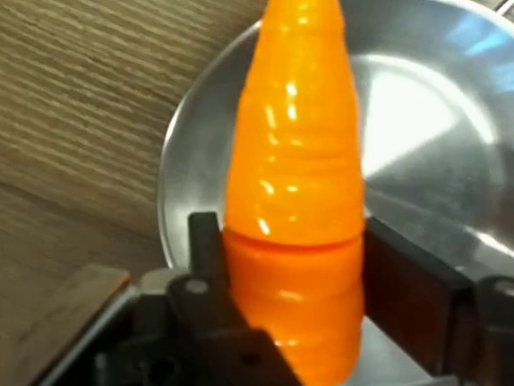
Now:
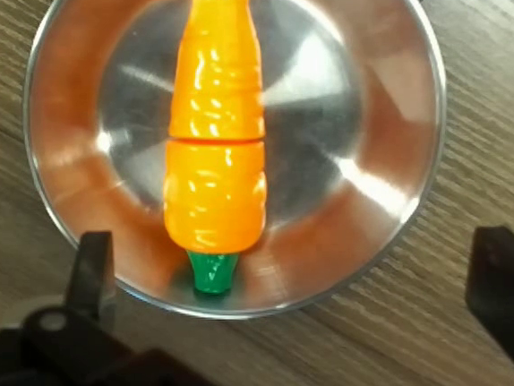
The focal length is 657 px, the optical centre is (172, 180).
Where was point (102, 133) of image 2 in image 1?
hidden
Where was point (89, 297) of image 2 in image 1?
on the gripper
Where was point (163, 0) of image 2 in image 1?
hidden
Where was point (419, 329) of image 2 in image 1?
out of view
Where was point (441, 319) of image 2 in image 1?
out of view
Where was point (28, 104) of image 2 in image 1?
[160, 209]
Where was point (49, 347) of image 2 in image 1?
on the gripper
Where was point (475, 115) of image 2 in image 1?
out of view
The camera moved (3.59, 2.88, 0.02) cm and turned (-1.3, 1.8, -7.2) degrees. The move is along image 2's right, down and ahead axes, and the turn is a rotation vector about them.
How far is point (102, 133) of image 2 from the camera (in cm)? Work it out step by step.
Match in image 1: hidden, so can't triangulate
Depth ≈ 23.6 cm
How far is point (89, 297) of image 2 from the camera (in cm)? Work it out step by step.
Match in image 1: it moves with the camera, so can't triangulate
Depth ≈ 12.5 cm
